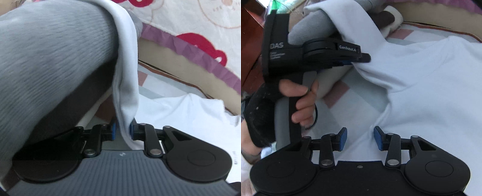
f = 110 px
The point at (101, 167) or the point at (166, 67): which one is farther away from the camera?
Answer: the point at (166, 67)
What distance is the point at (193, 79) from the camera at (metres)?
Answer: 0.315 metres
Report the depth value at the point at (76, 131). In metres, please.
Answer: 0.087 metres
Of the point at (123, 72) and the point at (166, 184), which is a longer way from the camera?
Answer: the point at (123, 72)
What distance separates the point at (211, 94) from the camera (metres)?
Answer: 0.306 metres
